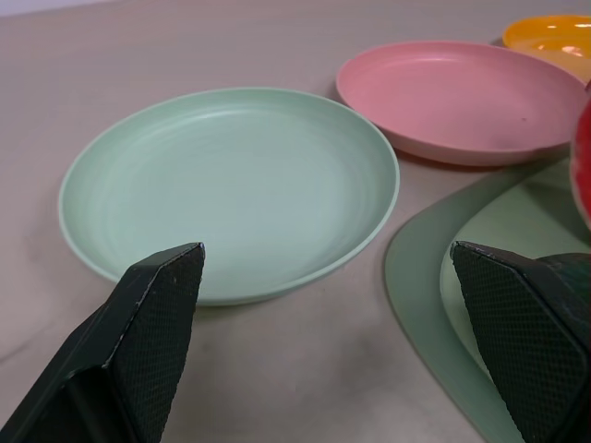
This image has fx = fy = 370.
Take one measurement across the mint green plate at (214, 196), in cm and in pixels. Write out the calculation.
Actual size ≈ 18.2 cm
Edges: (59, 202), (398, 190)
Apparent size = √((398 - 59)² + (202 - 190)²) = 339 px
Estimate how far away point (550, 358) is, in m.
0.063
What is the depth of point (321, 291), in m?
0.181
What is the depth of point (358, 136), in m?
0.252
